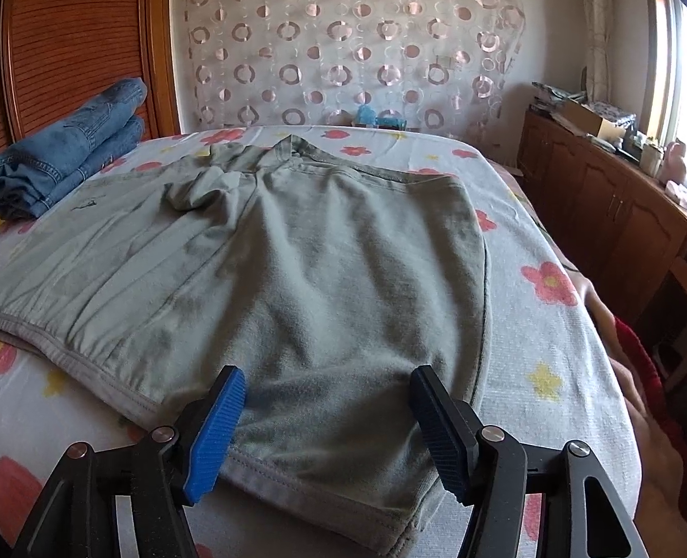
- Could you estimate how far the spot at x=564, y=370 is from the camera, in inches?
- ~4.8 inches
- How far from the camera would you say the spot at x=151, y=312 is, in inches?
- ~5.5 inches
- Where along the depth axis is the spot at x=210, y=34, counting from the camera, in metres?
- ~1.556 metres
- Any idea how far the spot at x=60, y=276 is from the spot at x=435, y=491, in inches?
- ~10.0 inches
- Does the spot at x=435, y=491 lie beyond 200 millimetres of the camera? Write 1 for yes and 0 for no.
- 0
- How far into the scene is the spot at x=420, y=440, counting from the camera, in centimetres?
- ~9.6 centimetres
